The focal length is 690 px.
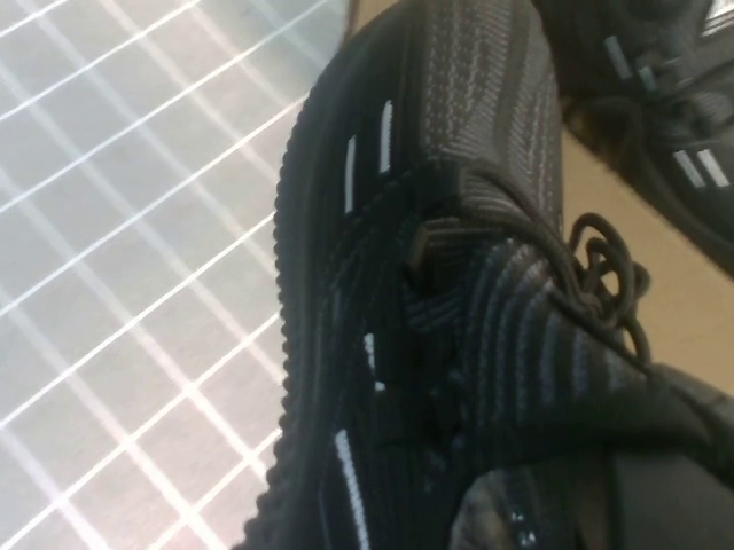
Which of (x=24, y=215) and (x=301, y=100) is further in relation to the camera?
(x=301, y=100)

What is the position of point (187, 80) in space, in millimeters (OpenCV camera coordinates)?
(-104, -124, 425)

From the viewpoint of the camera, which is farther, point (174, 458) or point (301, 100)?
point (301, 100)

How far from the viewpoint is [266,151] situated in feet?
1.379

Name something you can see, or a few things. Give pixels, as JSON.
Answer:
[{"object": "shoe", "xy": [459, 285]}]

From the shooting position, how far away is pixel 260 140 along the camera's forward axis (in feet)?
1.385

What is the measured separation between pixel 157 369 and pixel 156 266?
0.058 meters

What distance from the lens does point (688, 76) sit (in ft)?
1.348

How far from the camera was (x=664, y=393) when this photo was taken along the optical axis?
104 mm

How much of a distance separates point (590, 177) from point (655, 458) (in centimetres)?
38.4

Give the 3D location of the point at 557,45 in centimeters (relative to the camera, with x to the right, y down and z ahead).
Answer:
(12.8, -15.2, 44.5)

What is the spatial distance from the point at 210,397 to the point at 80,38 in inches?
9.17

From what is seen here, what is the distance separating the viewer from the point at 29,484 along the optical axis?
334mm

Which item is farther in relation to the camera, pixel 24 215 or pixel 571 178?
pixel 571 178

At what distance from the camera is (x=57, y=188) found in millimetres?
386

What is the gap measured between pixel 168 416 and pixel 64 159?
0.158 metres

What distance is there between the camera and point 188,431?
35.6 centimetres

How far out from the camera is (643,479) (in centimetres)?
8.6
